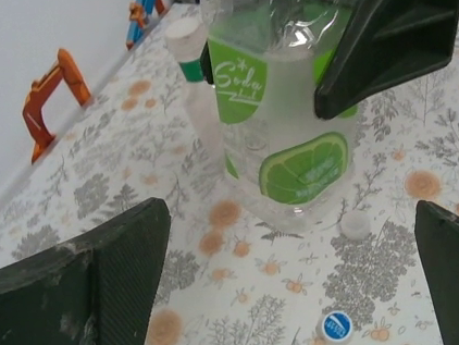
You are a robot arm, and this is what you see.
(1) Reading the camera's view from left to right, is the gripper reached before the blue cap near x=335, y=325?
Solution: Yes
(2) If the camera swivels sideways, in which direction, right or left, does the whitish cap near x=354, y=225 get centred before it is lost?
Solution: Right
